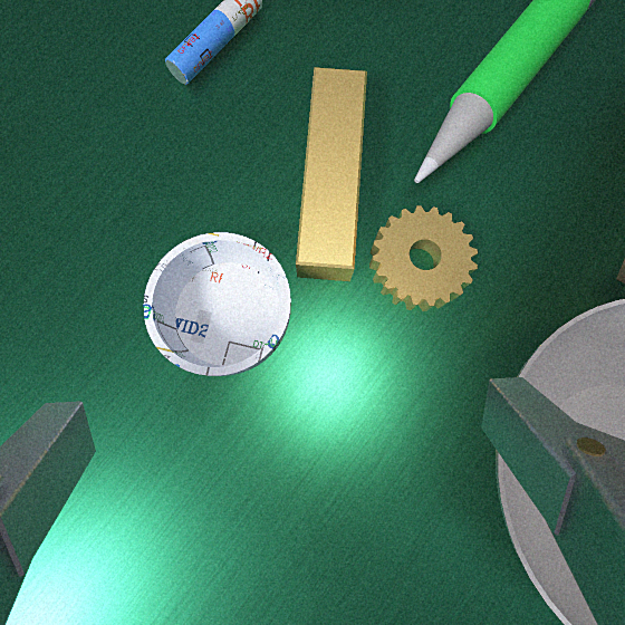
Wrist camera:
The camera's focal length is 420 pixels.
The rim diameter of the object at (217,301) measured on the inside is 0.04 metres.
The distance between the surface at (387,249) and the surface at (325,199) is 0.03 metres.
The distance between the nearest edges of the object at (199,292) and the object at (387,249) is 0.03 metres.
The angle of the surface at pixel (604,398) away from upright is 90 degrees.
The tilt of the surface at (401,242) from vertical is 90 degrees.
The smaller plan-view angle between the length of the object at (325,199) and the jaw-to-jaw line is 82 degrees.
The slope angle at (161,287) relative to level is 87 degrees.
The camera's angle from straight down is 11 degrees.
